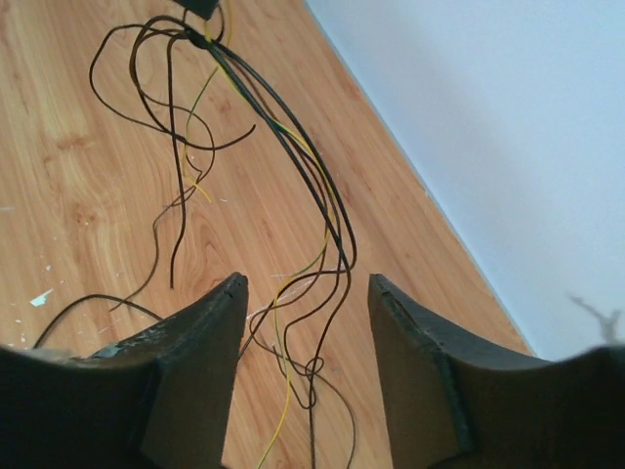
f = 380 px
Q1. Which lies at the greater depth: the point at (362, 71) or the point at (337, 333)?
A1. The point at (362, 71).

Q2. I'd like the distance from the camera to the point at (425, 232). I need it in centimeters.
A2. 51.3 cm.

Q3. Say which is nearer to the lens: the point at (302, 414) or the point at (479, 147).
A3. The point at (302, 414).

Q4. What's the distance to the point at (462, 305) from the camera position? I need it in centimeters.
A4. 47.3 cm.

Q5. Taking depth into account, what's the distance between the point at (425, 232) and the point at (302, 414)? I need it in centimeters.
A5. 28.9 cm.

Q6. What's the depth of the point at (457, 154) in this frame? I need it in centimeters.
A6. 53.1 cm.

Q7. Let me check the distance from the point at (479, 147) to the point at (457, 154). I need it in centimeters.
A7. 3.4 cm.

